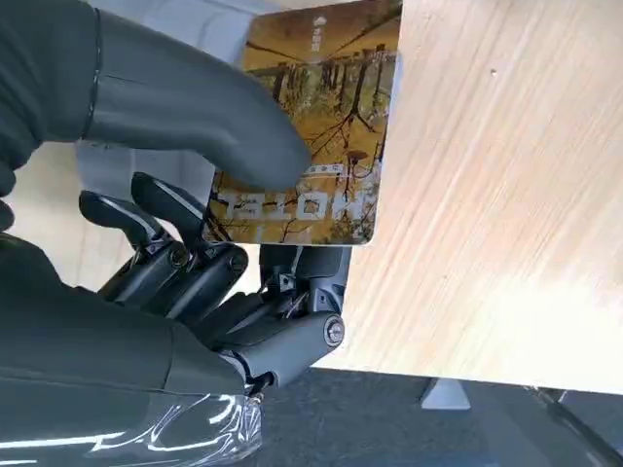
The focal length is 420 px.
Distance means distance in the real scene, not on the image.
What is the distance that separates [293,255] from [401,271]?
5.85 inches

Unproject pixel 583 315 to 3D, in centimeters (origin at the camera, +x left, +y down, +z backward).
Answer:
(-23.7, 7.2, -36.8)

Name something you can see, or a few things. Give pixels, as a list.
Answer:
- card [319,135]

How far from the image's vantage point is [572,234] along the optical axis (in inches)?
12.39

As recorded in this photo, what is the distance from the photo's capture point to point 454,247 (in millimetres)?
271

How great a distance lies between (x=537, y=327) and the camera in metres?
0.35

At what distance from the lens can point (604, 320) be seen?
1.255ft

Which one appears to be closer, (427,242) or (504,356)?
(427,242)

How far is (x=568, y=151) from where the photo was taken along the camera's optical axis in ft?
0.90

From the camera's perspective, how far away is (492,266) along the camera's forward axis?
0.965 feet

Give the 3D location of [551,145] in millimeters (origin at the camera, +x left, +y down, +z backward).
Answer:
(-151, -55, -266)

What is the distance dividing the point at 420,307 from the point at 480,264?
5.1cm

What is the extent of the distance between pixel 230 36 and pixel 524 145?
0.615ft

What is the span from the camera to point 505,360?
1.158 feet

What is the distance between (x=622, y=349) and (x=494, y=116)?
0.32m

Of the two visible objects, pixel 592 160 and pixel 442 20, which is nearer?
pixel 442 20

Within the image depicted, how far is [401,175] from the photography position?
232 millimetres

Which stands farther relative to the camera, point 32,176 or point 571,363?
point 571,363
